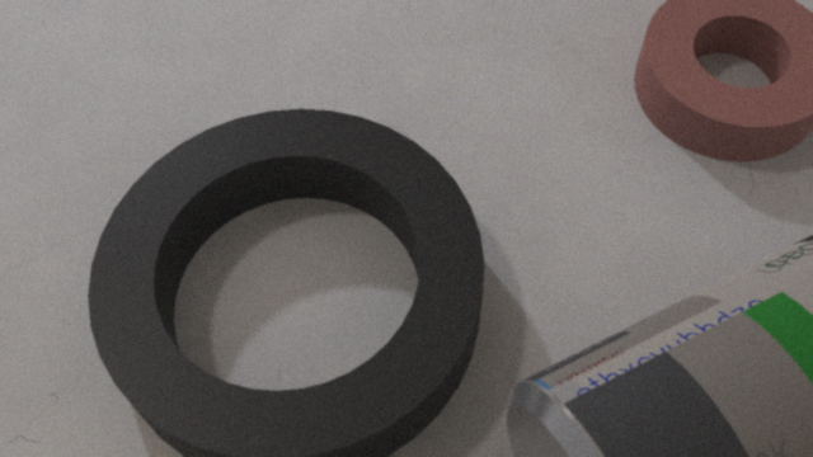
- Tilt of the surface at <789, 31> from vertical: 89 degrees
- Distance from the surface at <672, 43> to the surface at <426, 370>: 14.5 cm
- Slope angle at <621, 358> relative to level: 40 degrees
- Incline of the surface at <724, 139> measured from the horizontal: 90 degrees
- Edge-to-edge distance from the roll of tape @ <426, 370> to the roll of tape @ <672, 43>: 7.9 cm
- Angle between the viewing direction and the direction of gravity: 31 degrees
